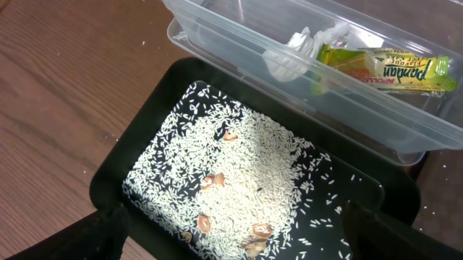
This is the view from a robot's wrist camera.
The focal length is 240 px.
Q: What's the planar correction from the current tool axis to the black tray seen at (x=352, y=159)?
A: 12.2 centimetres to the right, 5.8 centimetres down
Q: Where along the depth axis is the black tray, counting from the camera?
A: 23.7 centimetres
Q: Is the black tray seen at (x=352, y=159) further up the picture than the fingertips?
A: yes
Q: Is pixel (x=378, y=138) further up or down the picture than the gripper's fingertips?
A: up
